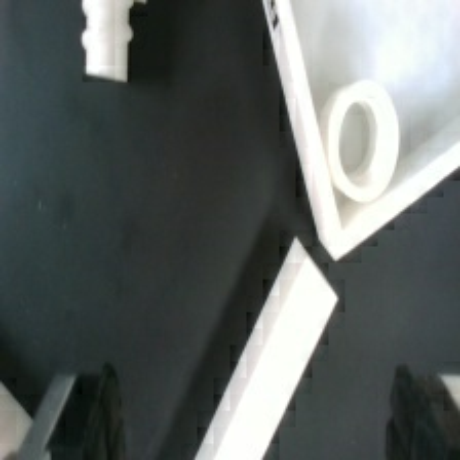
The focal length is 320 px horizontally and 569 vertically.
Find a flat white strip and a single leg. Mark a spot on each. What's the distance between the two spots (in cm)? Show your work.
Flat white strip: pixel (288, 339), depth: about 16.8 cm
Single leg: pixel (107, 37), depth: about 16.1 cm
Offset across the image: about 12.5 cm
Depth offset = 16.8 - 16.1 = 0.7 cm
Total distance = sqrt(offset across the image^2 + depth offset^2) = sqrt(12.5^2 + 0.7^2) = 12.5 cm
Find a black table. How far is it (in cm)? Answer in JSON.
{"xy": [144, 247], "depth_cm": 19.1}
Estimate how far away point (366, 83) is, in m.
0.157
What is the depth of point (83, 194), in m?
0.187
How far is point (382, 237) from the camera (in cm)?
19.1
